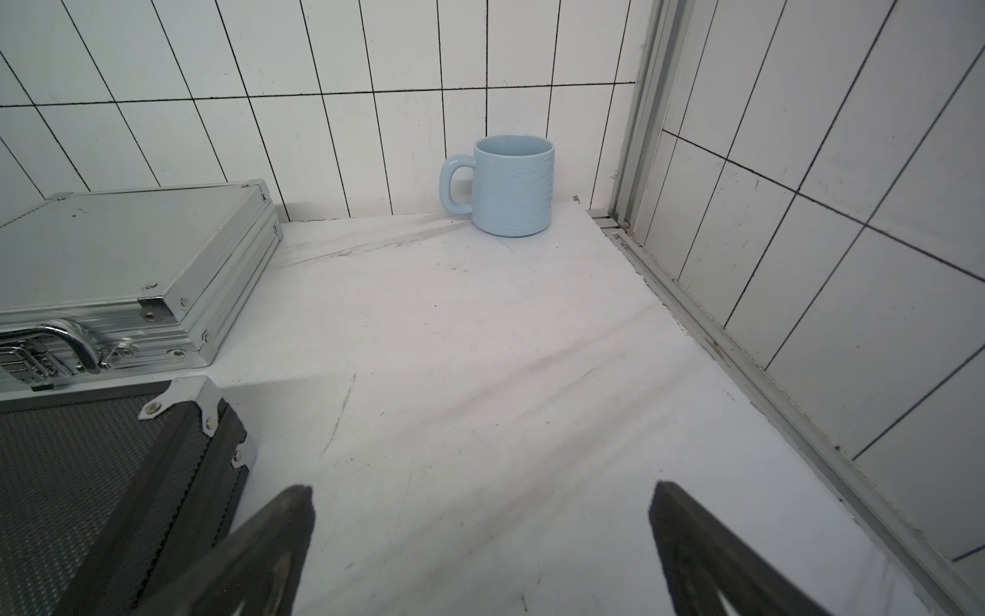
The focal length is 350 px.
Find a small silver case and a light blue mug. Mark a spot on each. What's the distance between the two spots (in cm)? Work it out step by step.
Small silver case: pixel (123, 251), depth ≈ 26.7 cm
Light blue mug: pixel (514, 183), depth ≈ 37.4 cm
Offset across the image ≈ 32.5 cm
Depth offset = 37.4 - 26.7 = 10.7 cm
Straight-line distance = √(offset across the image² + depth offset²) = √(32.5² + 10.7²) = 34.2 cm
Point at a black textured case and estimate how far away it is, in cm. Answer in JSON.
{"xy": [79, 469], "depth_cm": 13.6}
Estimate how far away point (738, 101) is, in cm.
32.0
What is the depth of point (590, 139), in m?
0.454
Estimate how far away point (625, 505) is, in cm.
19.0
